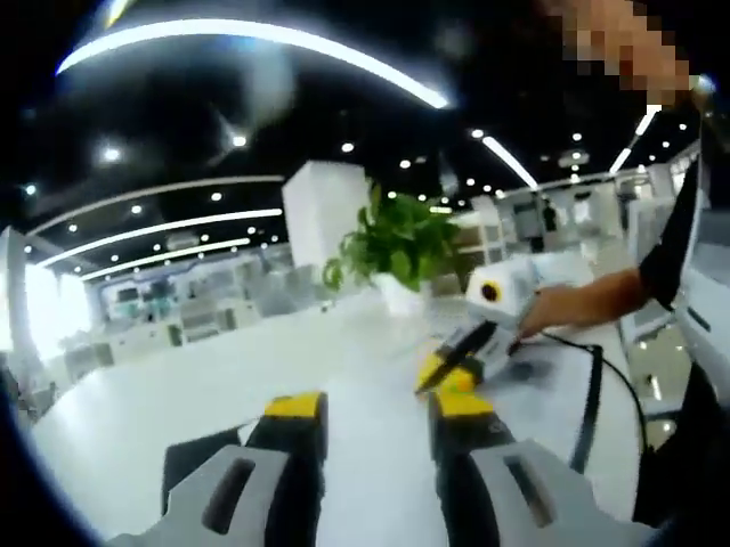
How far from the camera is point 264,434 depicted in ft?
0.219

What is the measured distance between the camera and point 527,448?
0.052 m

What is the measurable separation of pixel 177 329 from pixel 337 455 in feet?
8.418

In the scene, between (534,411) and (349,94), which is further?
(349,94)

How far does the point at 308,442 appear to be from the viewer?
0.066 metres

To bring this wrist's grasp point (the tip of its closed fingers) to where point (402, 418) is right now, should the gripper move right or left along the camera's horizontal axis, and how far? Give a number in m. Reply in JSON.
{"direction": "right", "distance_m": 0.032}

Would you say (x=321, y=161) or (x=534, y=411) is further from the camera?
(x=321, y=161)

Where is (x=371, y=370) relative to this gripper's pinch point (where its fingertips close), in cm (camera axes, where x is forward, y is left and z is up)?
(25.1, 0.3, -9.8)

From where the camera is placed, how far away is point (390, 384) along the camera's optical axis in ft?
1.043

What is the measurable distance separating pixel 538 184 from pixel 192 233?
289.52 inches

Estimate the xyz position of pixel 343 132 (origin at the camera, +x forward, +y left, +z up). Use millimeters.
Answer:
(2864, 424, 2009)

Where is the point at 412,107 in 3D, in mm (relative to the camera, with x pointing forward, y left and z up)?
(2500, -476, 2191)

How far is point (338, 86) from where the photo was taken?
1940mm

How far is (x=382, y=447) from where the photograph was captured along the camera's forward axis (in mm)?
194

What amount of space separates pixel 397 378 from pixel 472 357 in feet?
0.416

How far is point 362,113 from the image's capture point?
250.3 centimetres

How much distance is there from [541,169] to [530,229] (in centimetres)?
134.3

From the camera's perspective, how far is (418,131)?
306.5 cm

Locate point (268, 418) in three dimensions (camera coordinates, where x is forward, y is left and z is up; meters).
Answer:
(0.078, 0.042, -0.055)

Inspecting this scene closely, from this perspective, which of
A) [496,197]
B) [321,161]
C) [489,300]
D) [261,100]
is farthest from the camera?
[496,197]

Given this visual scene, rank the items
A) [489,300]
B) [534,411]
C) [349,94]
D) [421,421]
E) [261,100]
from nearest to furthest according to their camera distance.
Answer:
[534,411], [421,421], [489,300], [261,100], [349,94]

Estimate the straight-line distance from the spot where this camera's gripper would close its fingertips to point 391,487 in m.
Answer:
0.117

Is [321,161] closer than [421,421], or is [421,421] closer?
[421,421]

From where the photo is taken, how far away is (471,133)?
312.3 cm

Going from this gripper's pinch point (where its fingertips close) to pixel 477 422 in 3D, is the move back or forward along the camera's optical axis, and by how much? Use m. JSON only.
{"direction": "back", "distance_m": 0.048}

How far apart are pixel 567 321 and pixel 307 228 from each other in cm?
346.3

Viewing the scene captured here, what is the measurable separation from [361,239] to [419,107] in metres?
2.892
